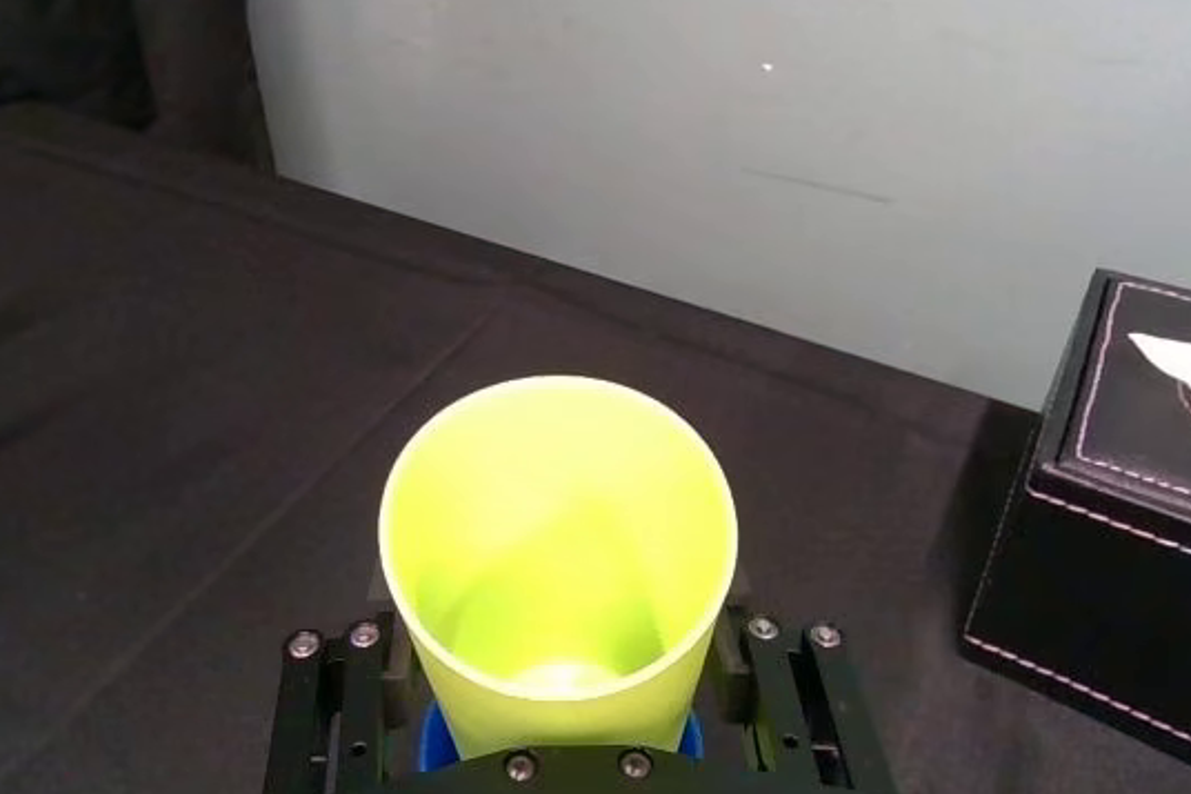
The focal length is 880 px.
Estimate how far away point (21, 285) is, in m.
0.55
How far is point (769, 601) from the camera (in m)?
0.33
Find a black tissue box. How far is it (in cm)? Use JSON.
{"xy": [1085, 612], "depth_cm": 26.9}
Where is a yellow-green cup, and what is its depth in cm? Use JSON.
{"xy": [558, 523], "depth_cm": 17.7}
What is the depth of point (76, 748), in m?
0.30
